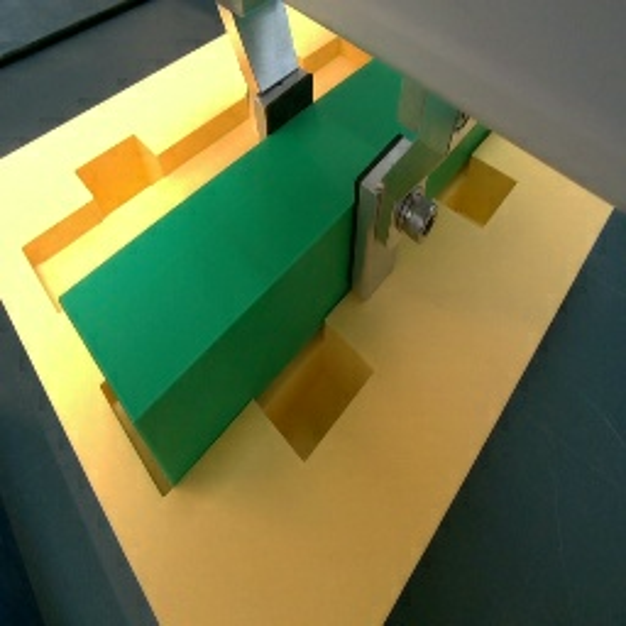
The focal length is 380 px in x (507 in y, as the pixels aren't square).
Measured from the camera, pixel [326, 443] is 11 centimetres away.
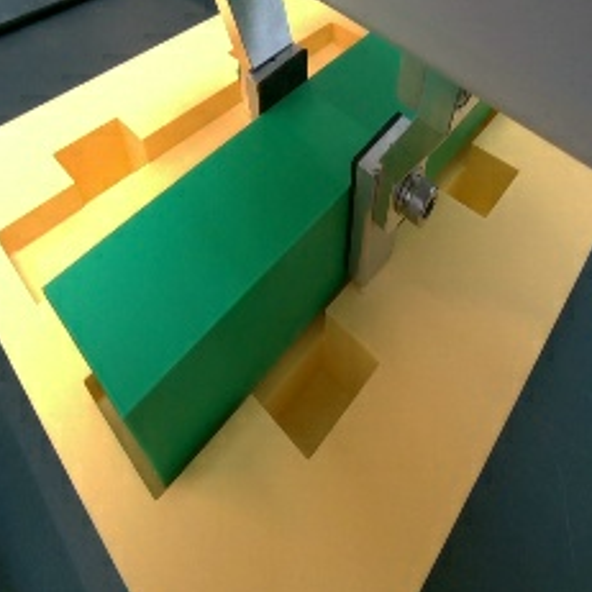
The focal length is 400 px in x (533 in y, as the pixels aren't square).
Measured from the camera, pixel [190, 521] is 10 centimetres away.
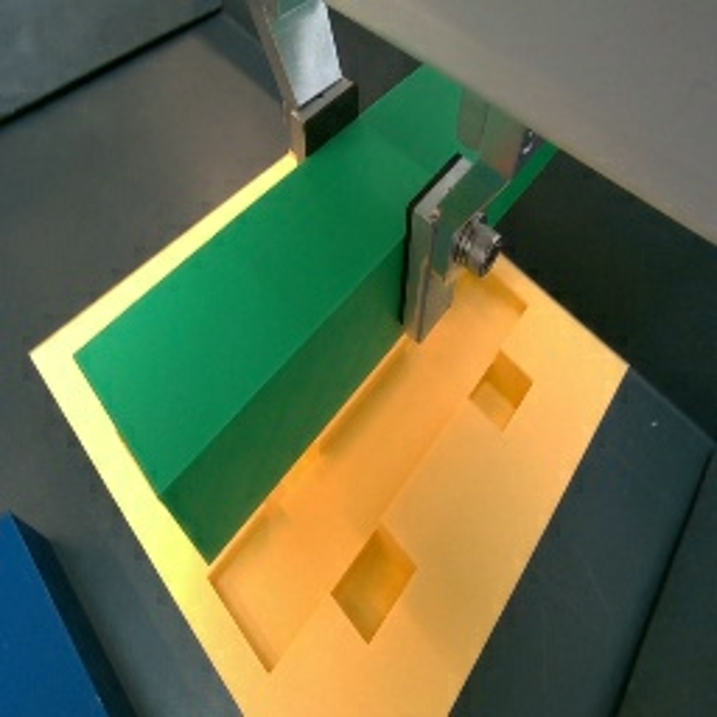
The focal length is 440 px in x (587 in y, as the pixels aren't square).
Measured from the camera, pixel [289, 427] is 11 centimetres away.
